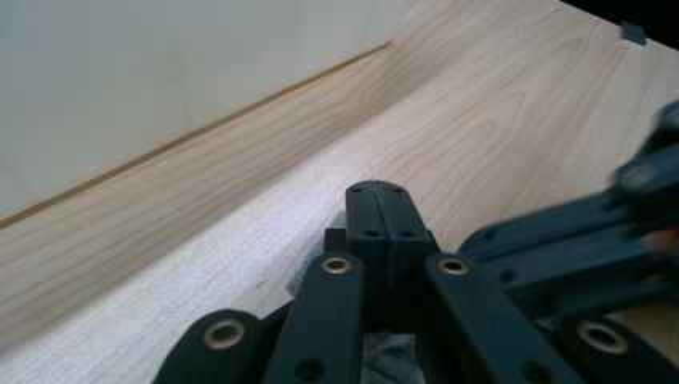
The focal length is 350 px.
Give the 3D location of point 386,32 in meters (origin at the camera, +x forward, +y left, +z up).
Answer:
(0.220, -0.030, 0.101)

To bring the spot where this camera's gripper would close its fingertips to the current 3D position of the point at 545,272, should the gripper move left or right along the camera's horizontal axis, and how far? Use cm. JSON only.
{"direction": "right", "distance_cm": 3.9}

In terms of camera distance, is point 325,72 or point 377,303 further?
point 325,72

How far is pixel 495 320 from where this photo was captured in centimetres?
5.4

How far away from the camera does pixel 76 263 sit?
10.9 cm

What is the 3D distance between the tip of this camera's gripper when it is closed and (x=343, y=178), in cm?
4.2

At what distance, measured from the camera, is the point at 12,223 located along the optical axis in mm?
112

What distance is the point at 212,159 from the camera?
0.146 meters

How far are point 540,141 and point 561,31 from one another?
7.39 inches

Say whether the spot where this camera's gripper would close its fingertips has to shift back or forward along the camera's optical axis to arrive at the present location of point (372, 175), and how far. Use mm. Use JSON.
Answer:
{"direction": "forward", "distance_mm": 43}

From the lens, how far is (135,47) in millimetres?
104

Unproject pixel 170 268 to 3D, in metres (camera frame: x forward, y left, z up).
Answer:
(0.114, 0.056, -0.025)

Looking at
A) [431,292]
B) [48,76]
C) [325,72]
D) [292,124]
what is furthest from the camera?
[325,72]

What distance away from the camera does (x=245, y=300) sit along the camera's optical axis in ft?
0.366

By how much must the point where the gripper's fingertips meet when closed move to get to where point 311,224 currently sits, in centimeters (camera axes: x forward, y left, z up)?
(2.0, 2.0, -0.5)

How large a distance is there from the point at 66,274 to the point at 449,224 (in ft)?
0.448

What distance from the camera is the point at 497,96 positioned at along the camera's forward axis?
0.219 metres

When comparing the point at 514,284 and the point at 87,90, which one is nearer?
the point at 514,284

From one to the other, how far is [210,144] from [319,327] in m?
0.117

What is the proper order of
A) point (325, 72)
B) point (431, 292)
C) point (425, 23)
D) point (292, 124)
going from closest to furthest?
point (431, 292), point (292, 124), point (325, 72), point (425, 23)

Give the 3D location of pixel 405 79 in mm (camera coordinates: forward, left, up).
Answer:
(214, -41, 70)

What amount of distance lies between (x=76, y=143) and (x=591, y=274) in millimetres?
149

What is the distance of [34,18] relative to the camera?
8.2 centimetres

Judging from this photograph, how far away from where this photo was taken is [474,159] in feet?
0.579

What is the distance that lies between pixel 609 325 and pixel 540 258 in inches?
1.25

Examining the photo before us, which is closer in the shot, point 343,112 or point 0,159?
point 0,159

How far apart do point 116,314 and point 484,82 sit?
0.761ft
